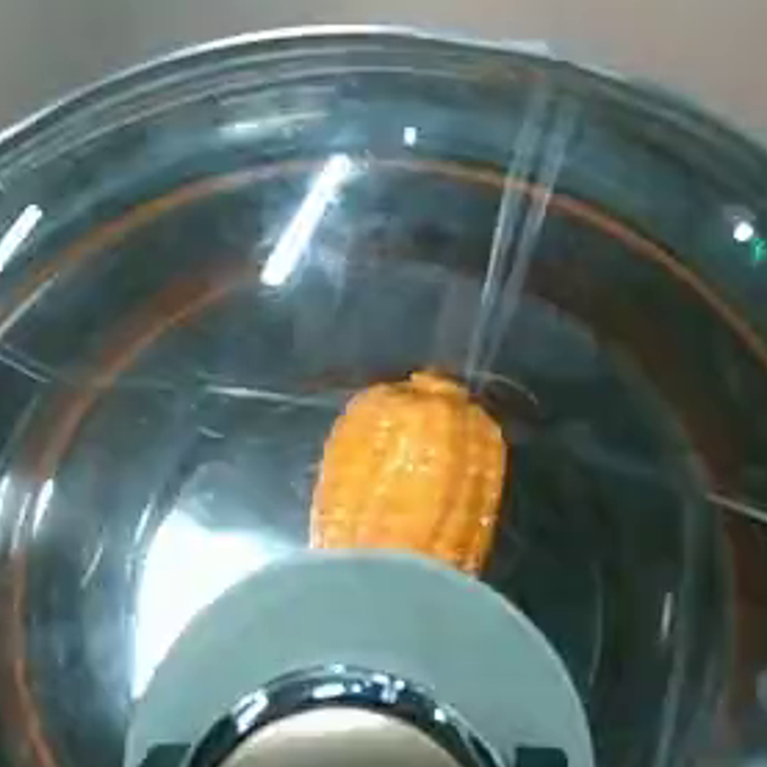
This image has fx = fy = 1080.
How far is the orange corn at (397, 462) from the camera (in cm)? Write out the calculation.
Actual span ≈ 4.7 cm
Endpoints: (322, 449), (508, 482)
Span in the image = √((508 − 322)² + (482 − 449)²) = 189 px
Depth = focal length × actual span ÷ span in the image = 1080 × 4.7 ÷ 189 = 26.9 cm
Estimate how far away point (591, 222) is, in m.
0.233
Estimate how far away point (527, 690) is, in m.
0.161
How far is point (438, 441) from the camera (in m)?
0.263
